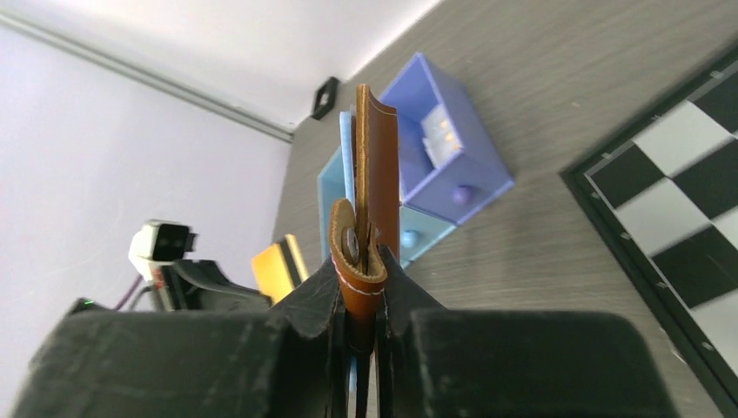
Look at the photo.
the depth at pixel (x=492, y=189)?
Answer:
around 350 millimeters
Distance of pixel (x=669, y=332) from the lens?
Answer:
around 205 millimeters
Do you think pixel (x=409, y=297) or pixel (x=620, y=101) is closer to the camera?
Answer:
pixel (x=409, y=297)
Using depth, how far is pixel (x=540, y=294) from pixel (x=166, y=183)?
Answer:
around 771 millimeters
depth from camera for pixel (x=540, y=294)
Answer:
around 293 millimeters
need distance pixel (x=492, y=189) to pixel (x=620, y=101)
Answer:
around 120 millimeters
